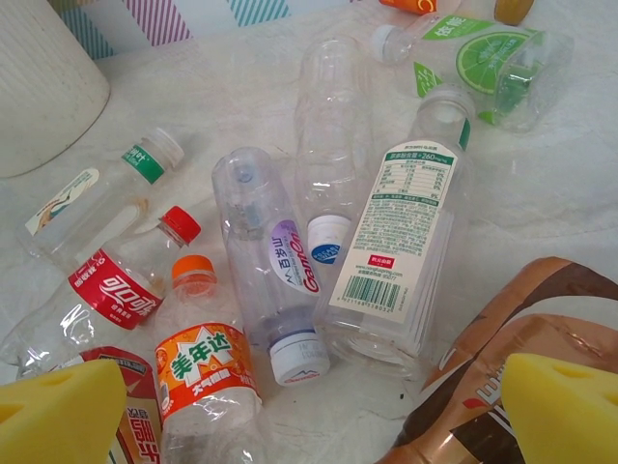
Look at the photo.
The picture puts the spot at pixel x=221, y=205 at a depth of 28.3 cm.
The spot at pixel x=452, y=420 has a depth from the camera of 15.7 cm.
The depth of the spot at pixel x=164, y=29 is 60.4 cm.
The spot at pixel x=521, y=240 is at a depth of 24.0 cm.
Along the camera's viewing axis, the spot at pixel x=584, y=400 is 6.6 cm out.
